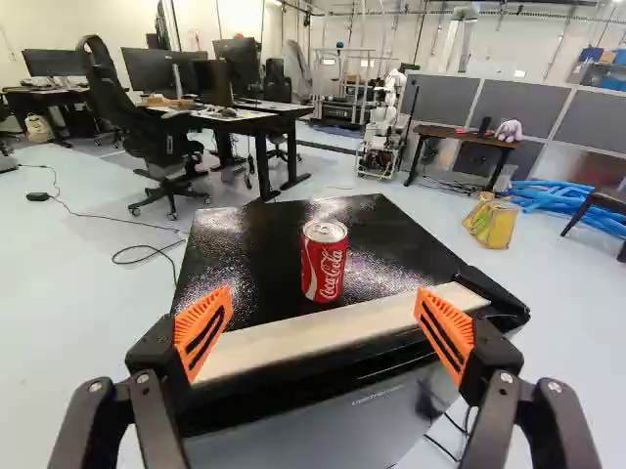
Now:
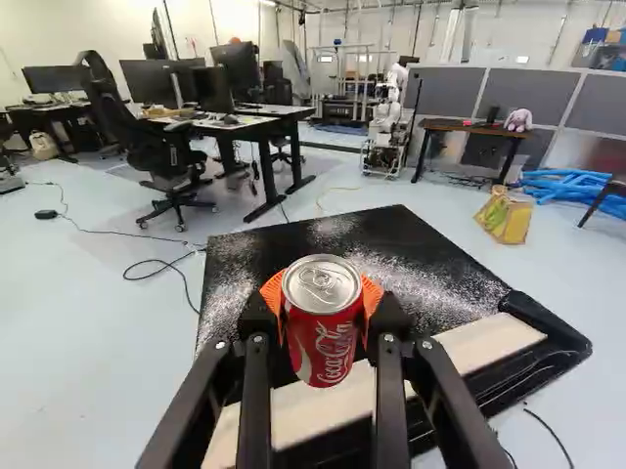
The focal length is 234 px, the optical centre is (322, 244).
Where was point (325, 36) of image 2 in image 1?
[328, 39]
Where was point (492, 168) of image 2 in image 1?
[482, 176]
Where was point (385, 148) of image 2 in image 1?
[380, 150]
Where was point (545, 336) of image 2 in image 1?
[488, 302]
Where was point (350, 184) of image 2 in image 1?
[344, 183]
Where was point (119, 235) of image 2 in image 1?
[111, 221]
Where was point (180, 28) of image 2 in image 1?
[184, 23]
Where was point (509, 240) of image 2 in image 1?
[492, 245]
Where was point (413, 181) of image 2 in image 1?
[405, 184]
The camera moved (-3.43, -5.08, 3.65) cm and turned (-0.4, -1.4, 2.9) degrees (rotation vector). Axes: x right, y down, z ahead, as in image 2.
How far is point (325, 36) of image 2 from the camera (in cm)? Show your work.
Same point in image 1: (328, 39)
Lens distortion: small
With the camera's turn undone = (328, 39) rotated by (0.4, 1.4, -2.9) degrees = (323, 36)
Parallax in x = 323 - 325 = -2 px, too small to triangulate
Depth ≈ 612.6 cm
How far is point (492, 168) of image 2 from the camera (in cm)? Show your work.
Same point in image 1: (482, 176)
Lens distortion: small
With the camera's turn undone = (482, 176) rotated by (0.4, 1.4, -2.9) degrees = (487, 165)
Parallax in x = 487 - 492 = -5 px, too small to triangulate
Depth ≈ 288.5 cm
